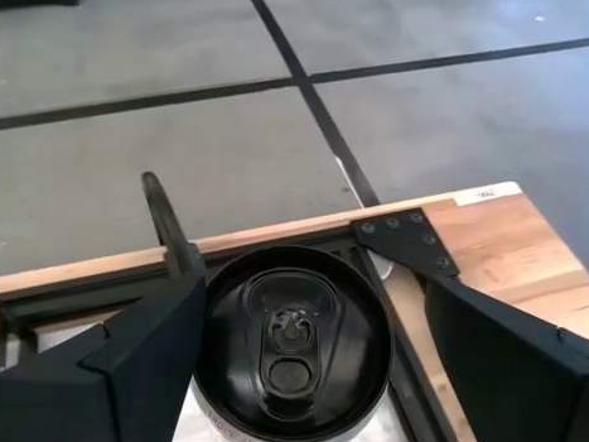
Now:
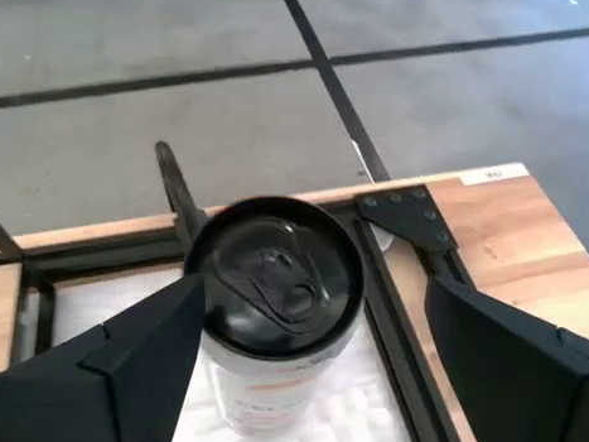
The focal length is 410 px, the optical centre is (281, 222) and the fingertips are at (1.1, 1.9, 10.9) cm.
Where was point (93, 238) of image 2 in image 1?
[76, 278]
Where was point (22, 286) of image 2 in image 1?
[0, 334]
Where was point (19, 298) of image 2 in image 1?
out of view
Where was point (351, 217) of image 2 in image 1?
[348, 245]
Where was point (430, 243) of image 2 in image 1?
[431, 269]
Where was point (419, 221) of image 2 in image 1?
[418, 246]
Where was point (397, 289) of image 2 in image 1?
[400, 318]
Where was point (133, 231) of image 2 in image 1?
[119, 269]
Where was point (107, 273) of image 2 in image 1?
[93, 315]
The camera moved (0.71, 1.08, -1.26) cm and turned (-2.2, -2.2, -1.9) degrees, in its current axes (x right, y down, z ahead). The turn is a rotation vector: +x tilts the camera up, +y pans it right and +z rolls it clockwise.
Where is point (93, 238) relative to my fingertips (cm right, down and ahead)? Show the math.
In image 1: (76, 278)
Lens distortion: small
Corrected for the turn = (76, 278) rotated by (2.2, 2.2, 1.9) degrees = (95, 255)
Parallax in y = 255 - 238 = 17 px
Pixels from centre = 255 - 222 = 33 px
Depth = (focal length * move down - pixels from centre * move ahead) / parallax = (410 * 1.08 - 33 * (-1.26)) / 17 = (442.8 - (-41.58)) / 17 = 484.38 / 17 = 28.5 cm
Right of the camera = (x - centre x) * depth / focal length = (93 - 281) * 28.5 / 410 = -13.1 cm
Down from the camera = (y - centre y) * depth / focal length = (238 - 222) * 28.5 / 410 = 1.1 cm
Offset = (right, down, depth) - fingertips = (-13.1, 1.1, 28.5) - (1.1, 1.9, 10.9) = (-14.2, -0.8, 17.6) cm
Is that point where the fingertips would close? no
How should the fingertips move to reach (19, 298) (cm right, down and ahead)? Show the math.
In image 1: out of view, so can't triangulate
Depth by eye ≈ 26.0 cm
Right of the camera ≈ -16.8 cm
Down from the camera ≈ 4.9 cm
Offset = (right, down, depth) - fingertips = (-16.8, 4.9, 26.0) - (1.1, 1.9, 10.9) = (-17.9, 3.0, 15.1) cm
Is that point where the fingertips would close? no
